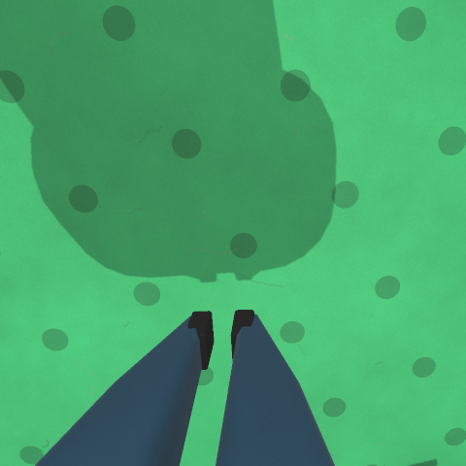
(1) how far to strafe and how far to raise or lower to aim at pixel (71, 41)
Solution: 0.058 m to the left, then 0.101 m up.
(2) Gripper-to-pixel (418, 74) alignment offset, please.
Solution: 0.076 m to the right, then 0.090 m up.
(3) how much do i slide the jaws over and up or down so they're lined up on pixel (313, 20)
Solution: 0.033 m to the right, then 0.109 m up.
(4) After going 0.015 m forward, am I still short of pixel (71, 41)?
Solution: Yes.
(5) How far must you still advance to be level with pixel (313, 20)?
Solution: Approx. 0.037 m.
